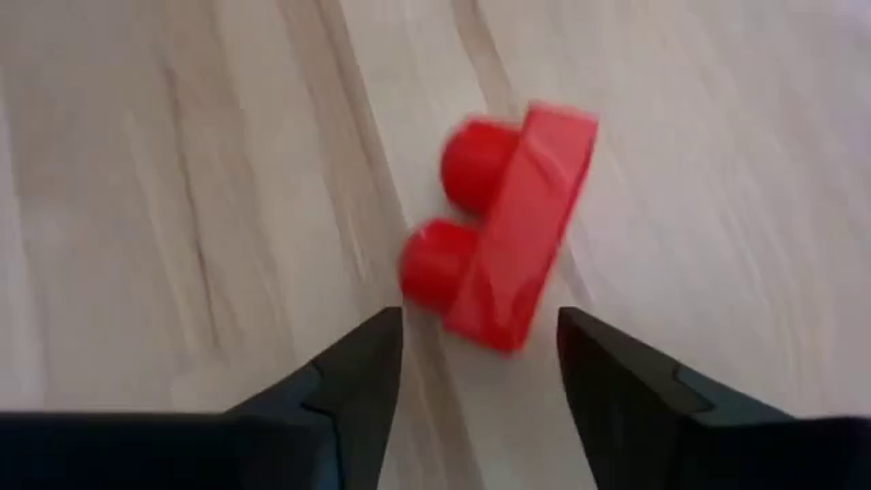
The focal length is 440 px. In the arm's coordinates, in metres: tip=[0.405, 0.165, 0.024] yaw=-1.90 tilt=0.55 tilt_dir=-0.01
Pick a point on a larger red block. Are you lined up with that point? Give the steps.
Larger red block: at (472, 267)
Spot straight below the gripper: (481, 323)
Gap right in the image ~ -0.002 m
Gap up in the image ~ 0.014 m
Image right, in the arm's axes = (cos(yaw), sin(yaw)) = (cos(-1.90), sin(-1.90)) = (-0.323, -0.946)
Image up, in the arm's axes = (-sin(yaw), cos(yaw)) = (0.946, -0.323)
Move = gap right * image right + gap up * image up = -0.002 * (-0.323, -0.946) + 0.014 * (0.946, -0.323) = (0.014, -0.003) m
Goal = tip + move = (0.405, 0.165) + (0.014, -0.003) = (0.419, 0.162) m
Length of the move = sqrt(0.014**2 + (-0.003)**2) = 0.014 m
Lined up (within 0.02 m)? 0.014 < 0.02, so yes
